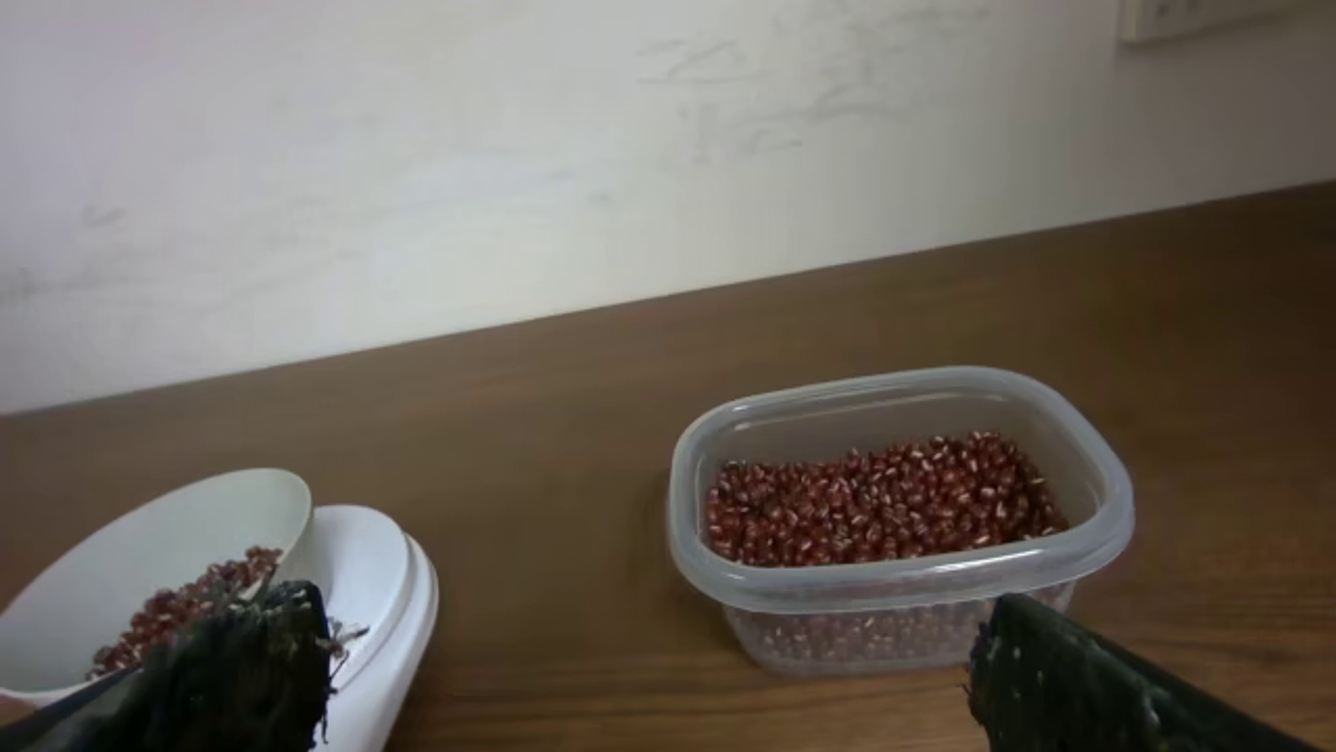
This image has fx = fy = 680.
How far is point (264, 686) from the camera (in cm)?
8.0
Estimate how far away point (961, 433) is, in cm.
30.5
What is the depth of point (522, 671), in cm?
30.1
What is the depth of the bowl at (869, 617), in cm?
22.7
